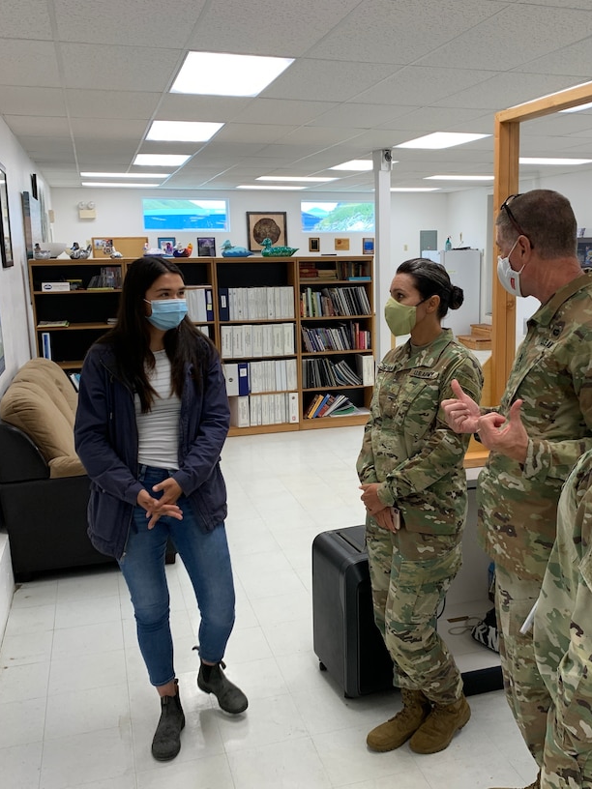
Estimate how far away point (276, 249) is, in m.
6.613
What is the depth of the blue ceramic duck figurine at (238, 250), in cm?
667.2
